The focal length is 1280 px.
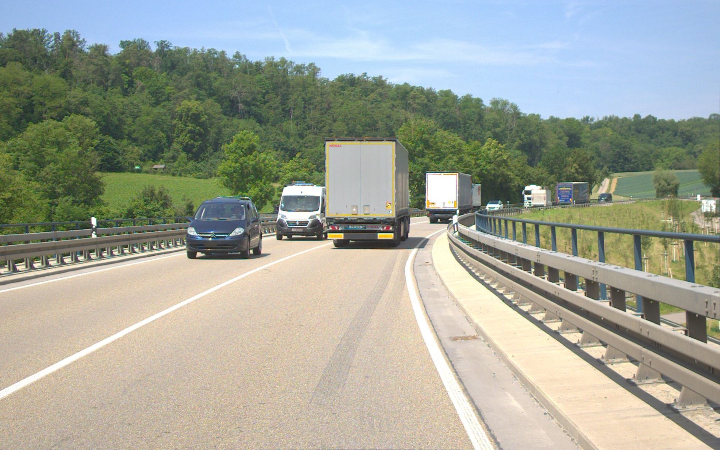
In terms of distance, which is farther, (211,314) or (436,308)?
(436,308)

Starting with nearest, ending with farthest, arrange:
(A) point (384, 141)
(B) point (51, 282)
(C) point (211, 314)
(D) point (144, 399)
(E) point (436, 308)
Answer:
(D) point (144, 399)
(C) point (211, 314)
(E) point (436, 308)
(B) point (51, 282)
(A) point (384, 141)

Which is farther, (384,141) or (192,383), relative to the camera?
(384,141)

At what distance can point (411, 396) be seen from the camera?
10178 millimetres

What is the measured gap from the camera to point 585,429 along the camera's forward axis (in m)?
8.22

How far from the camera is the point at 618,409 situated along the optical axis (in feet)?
29.0

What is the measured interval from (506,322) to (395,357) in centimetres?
303

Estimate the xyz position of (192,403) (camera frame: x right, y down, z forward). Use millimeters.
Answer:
(-1255, 1380, 9753)

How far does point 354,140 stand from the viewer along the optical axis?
149 feet

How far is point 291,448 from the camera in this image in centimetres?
797

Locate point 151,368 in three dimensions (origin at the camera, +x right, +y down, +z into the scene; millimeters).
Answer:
(-1885, 1346, 11735)

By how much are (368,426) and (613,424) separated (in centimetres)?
164

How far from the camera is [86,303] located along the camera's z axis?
1948cm

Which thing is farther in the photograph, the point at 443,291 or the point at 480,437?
the point at 443,291

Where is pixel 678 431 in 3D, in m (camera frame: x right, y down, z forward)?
(1.96, 1.28, 7.85)

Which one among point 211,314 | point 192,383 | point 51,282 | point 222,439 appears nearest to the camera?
point 222,439

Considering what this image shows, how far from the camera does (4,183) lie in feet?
254

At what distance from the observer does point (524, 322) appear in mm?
15186

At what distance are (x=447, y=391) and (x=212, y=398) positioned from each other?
6.31ft

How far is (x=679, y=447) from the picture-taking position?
7.41 metres

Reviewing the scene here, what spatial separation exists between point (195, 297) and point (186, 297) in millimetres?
140

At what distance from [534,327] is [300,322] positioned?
3.28m

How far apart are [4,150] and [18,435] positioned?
232 feet
